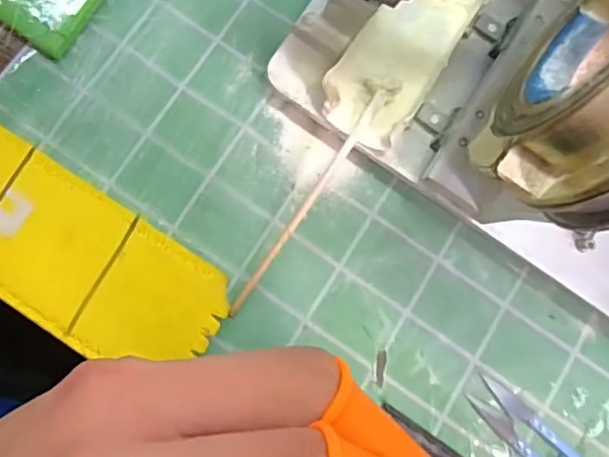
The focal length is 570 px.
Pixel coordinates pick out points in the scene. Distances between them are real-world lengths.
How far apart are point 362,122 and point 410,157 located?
0.124 ft

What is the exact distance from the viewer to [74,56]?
1.064 ft

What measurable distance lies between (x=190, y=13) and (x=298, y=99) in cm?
9.3

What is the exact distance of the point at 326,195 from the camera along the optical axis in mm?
363

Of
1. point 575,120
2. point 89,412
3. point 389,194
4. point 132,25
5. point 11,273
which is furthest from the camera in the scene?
point 389,194

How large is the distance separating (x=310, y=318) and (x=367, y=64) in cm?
15.9

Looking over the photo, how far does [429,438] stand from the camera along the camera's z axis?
36.5 cm

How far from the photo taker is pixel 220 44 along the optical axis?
0.35 metres

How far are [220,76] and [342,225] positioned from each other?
0.398ft

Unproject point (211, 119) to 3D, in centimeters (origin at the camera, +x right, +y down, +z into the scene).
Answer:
(-6.0, -6.9, 34.9)

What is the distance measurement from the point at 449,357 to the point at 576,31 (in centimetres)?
19.9

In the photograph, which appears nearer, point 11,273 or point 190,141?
point 11,273

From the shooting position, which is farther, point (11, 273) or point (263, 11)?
point (263, 11)

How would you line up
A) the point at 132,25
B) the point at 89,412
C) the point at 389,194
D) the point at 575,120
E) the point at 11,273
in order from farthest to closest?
the point at 389,194, the point at 132,25, the point at 11,273, the point at 575,120, the point at 89,412

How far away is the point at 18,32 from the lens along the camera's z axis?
0.32m

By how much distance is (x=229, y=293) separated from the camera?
0.34 m

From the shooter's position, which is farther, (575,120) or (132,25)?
(132,25)

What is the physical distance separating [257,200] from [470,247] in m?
0.14

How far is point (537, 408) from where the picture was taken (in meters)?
0.39

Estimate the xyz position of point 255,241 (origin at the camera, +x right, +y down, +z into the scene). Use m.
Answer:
(-0.032, 0.007, 0.351)

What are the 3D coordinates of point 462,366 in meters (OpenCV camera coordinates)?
(0.088, 0.079, 0.376)

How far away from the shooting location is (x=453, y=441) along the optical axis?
1.213 ft

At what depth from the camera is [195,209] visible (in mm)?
343
